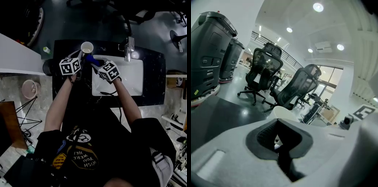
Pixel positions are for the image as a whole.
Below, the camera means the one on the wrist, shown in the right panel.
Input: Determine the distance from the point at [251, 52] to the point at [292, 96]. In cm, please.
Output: 632.3 cm
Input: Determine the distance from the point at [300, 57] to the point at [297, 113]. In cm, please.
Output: 593.4 cm
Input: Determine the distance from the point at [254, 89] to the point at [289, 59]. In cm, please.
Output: 564.4 cm
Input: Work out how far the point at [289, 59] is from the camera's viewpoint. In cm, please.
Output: 522.7 cm
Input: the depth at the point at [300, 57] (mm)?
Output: 5446 mm
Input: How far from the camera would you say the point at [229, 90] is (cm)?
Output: 82.0 cm
